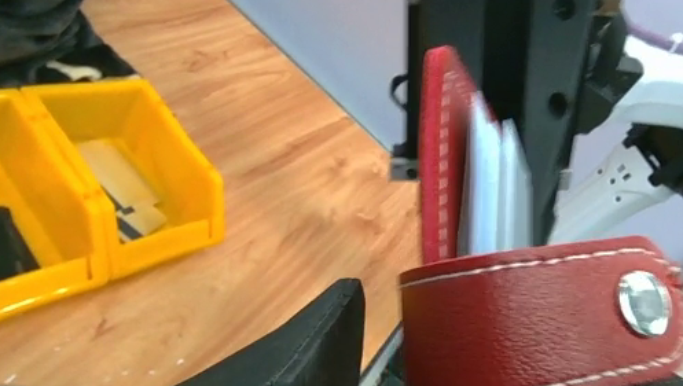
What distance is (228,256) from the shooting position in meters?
0.656

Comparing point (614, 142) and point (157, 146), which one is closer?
point (157, 146)

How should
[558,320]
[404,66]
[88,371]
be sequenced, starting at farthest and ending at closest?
[404,66], [88,371], [558,320]

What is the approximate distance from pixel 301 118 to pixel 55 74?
313mm

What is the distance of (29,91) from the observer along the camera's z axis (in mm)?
567

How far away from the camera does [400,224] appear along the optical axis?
0.835 meters

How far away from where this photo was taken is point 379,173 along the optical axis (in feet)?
2.908

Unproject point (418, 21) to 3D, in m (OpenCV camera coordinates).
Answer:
(0.028, -0.062, 0.214)

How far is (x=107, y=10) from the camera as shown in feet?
2.656

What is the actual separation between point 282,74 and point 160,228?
0.368 meters

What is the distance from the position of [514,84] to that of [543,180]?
0.113 feet

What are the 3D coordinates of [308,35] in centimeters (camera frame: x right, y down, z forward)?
(-5.1, -26.2, 101.5)

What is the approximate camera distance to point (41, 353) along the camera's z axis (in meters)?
0.509

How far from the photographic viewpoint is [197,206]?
2.050 ft

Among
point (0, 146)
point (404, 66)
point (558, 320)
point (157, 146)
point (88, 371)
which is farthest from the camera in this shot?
point (404, 66)

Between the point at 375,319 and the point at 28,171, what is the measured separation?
0.377 metres

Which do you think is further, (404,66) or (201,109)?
(404,66)

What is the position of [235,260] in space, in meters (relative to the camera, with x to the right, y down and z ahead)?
(-0.109, 0.072, 0.656)

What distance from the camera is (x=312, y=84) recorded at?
0.943 metres

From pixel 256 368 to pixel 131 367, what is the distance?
0.492 meters

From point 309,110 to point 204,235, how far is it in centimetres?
33.7

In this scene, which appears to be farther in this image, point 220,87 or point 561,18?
point 220,87

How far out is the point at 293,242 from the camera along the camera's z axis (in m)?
0.714
